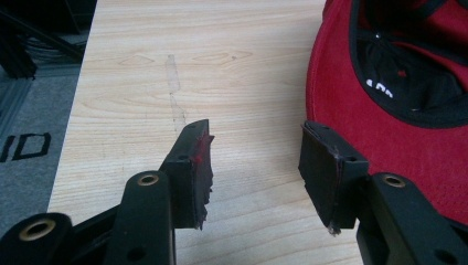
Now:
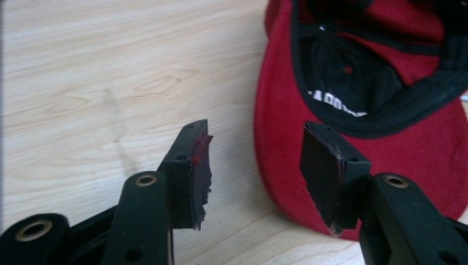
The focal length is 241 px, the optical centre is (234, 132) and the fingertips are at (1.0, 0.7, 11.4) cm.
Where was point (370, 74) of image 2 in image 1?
[426, 79]
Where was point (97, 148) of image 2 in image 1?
[153, 96]
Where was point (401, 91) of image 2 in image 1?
[461, 94]
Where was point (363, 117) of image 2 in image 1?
[417, 111]
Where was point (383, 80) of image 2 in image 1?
[441, 84]
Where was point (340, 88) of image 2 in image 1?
[392, 87]
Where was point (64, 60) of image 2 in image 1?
[139, 30]
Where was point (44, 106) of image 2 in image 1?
[117, 59]
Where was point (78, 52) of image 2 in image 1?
[152, 26]
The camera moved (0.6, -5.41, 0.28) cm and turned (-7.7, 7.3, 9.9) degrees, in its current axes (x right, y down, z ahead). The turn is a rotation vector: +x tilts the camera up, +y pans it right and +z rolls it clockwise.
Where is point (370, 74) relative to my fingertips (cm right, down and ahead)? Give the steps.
In image 1: (426, 79)
Lens distortion: small
Corrected for the turn = (426, 79) rotated by (7.7, -7.3, -9.9) degrees = (374, 21)
Parallax in y = 21 - 74 = -53 px
Pixels from centre = 21 - 132 = -111 px
Depth = (focal length * move down - pixels from centre * move ahead) / parallax = (241 * (-5.41) - (-111) * 0.28) / (-53) = (-1303.81 - (-31.08)) / (-53) = -1272.73 / (-53) = 24.0 cm
Right of the camera ~ 13.7 cm
Down from the camera ~ -5.9 cm
Offset = (right, down, depth) - fingertips = (13.7, -5.9, 24.0) - (1.0, 0.7, 11.4) = (12.7, -6.6, 12.6) cm
Between the fingers? no
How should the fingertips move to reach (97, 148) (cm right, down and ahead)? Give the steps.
In image 1: (153, 96)
Lens distortion: small
Corrected for the turn = (153, 96) rotated by (7.7, -7.3, -9.9) degrees = (106, 78)
Parallax in y = 78 - 148 = -70 px
Pixels from centre = 78 - 132 = -54 px
Depth = (focal length * move down - pixels from centre * move ahead) / parallax = (241 * (-5.41) - (-54) * 0.28) / (-70) = (-1303.81 - (-15.12)) / (-70) = -1288.69 / (-70) = 18.4 cm
Right of the camera = (x - centre x) * depth / focal length = (97 - 234) * 18.4 / 241 = -10.5 cm
Down from the camera = (y - centre y) * depth / focal length = (148 - 132) * 18.4 / 241 = 1.2 cm
Offset = (right, down, depth) - fingertips = (-10.5, 1.2, 18.4) - (1.0, 0.7, 11.4) = (-11.5, 0.5, 7.0) cm
Between the fingers? no
